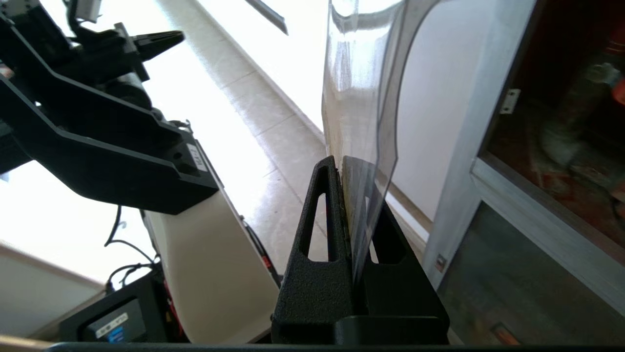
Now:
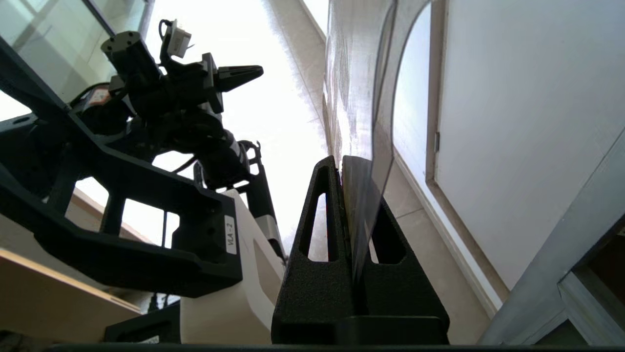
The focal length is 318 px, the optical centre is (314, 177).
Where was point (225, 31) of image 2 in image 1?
hidden
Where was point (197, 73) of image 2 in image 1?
[113, 40]
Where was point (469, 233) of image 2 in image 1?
[394, 185]
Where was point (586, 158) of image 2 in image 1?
[470, 85]
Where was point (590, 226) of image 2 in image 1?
[481, 108]
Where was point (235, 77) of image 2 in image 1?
[156, 42]
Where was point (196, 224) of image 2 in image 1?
[160, 156]
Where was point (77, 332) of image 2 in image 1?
out of view
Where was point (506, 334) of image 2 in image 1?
[440, 243]
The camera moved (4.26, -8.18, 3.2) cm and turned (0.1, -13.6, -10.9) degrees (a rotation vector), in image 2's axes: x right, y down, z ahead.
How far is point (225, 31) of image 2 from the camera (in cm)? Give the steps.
Same point in image 1: hidden, so can't triangulate
Depth ≈ 309.8 cm
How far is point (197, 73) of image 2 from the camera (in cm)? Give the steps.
Same point in image 1: (113, 40)
Lens distortion: small
With the camera's turn undone = (113, 40) rotated by (-0.1, 13.6, 10.9) degrees = (231, 29)
Disparity in y = 29 − 73 = -44 px
Pixels from centre = 29 − 177 = -148 px
Depth = (focal length × move down − pixels from centre × move ahead) / disparity = (318 × (-8.18) − (-148) × 3.2) / (-44) = (-2601.24 − (-473.6)) / (-44) = -2127.64 / (-44) = 48.4 cm
